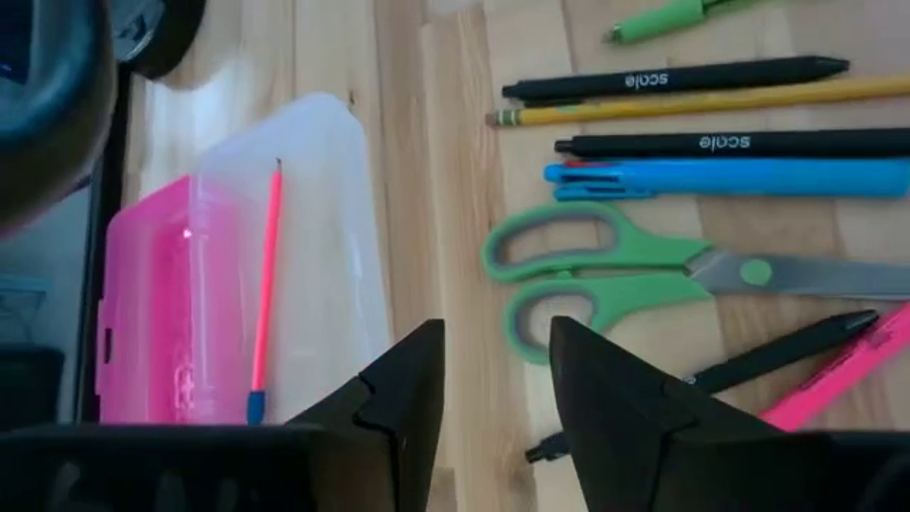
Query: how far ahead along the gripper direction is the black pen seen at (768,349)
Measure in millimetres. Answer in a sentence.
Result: For the fingertips to be even with the black pen seen at (768,349), the arm must advance 56 mm.
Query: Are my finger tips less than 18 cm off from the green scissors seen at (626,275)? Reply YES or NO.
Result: YES
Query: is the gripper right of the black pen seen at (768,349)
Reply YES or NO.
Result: NO
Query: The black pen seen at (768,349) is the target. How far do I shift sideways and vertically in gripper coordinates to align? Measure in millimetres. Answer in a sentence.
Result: Aligning the claw with the black pen seen at (768,349) in the gripper frame takes 108 mm right and 35 mm down.
